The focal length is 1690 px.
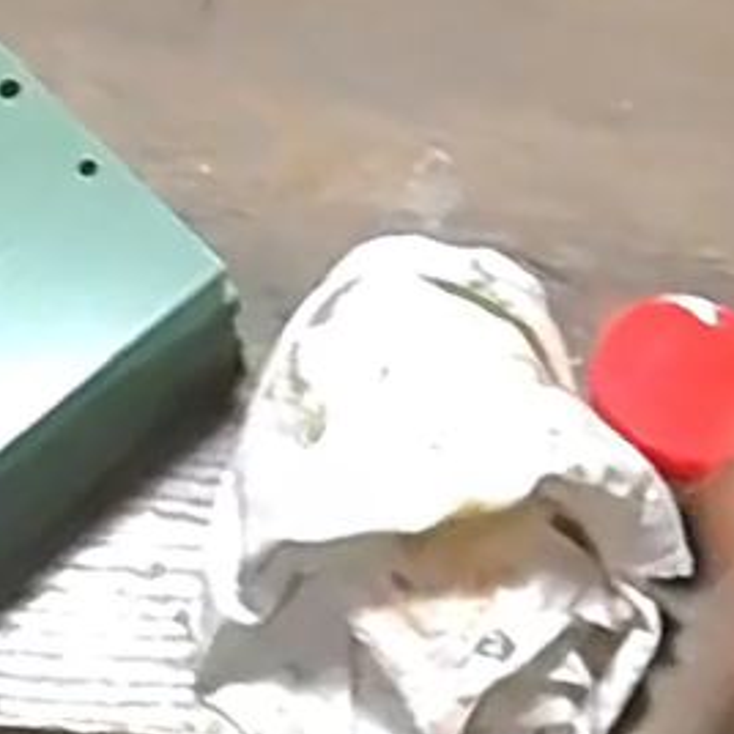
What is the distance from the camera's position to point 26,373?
383 millimetres

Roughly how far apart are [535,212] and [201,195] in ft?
0.309

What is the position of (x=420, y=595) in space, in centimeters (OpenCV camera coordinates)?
(1.1, 4.8, 36.3)

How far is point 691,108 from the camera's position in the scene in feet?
1.615

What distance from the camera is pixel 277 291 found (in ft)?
1.519

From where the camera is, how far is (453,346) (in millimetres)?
382

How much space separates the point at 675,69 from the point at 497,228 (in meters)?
0.077

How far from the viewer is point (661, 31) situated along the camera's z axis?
1.652 ft

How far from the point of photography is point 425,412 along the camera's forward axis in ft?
1.172

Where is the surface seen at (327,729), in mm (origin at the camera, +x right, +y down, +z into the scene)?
(-10, 84, 402)

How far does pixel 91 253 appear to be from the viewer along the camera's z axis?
0.393m

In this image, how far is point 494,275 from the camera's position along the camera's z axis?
39.7cm

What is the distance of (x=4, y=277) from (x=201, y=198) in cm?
9.1

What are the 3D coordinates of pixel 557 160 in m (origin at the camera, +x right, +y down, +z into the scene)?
(0.054, -0.059, 0.483)

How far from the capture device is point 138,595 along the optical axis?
1.392 feet
